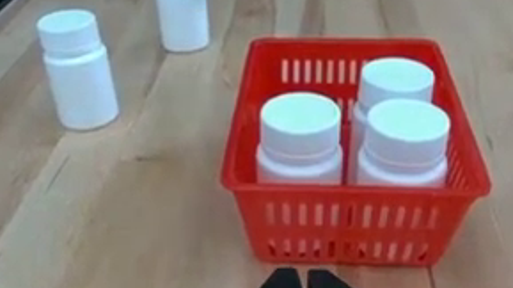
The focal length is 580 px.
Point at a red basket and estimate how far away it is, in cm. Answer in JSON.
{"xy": [311, 223], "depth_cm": 26.0}
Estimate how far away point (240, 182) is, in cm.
24.9
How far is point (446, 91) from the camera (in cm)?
29.3
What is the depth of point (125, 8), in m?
0.566
